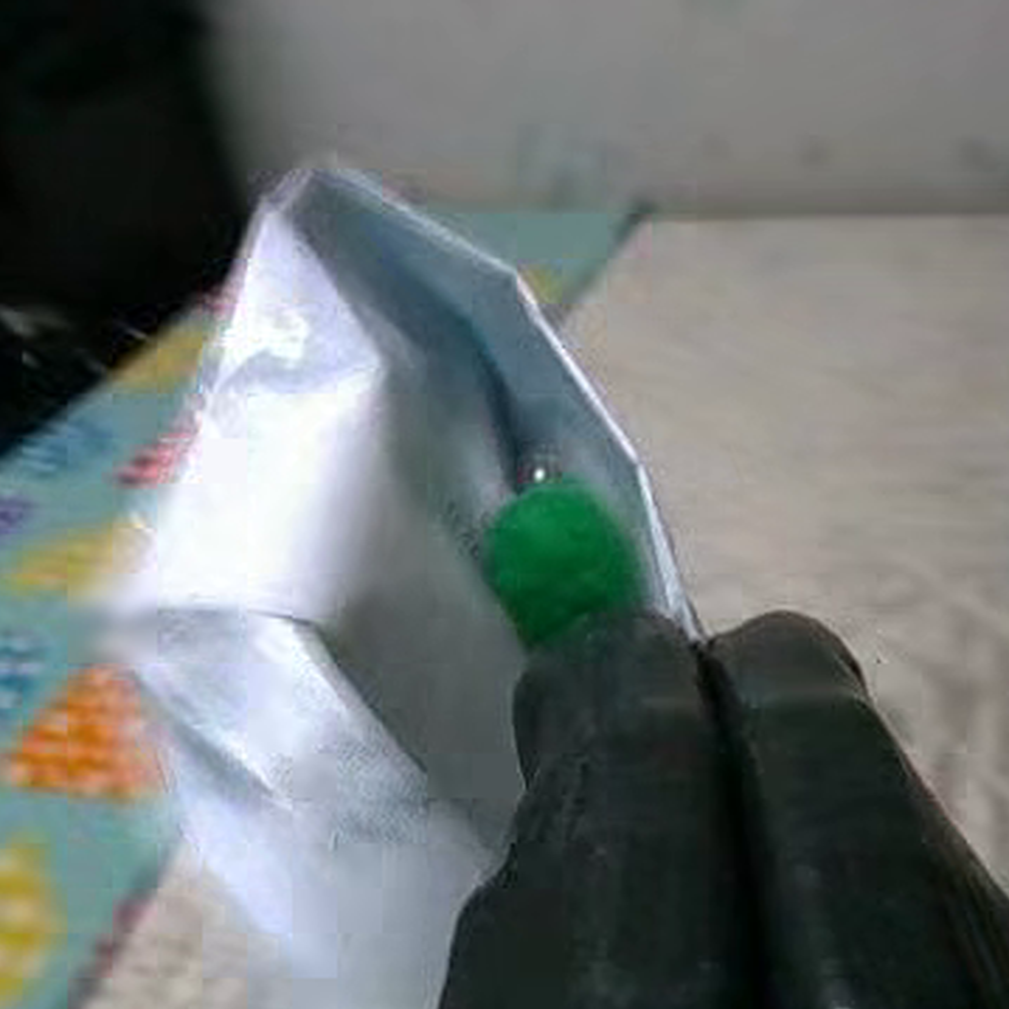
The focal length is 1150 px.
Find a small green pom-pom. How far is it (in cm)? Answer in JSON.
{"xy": [560, 563], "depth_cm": 11.9}
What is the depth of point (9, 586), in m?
0.885
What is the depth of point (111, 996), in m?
0.574
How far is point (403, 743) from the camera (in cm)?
9.9
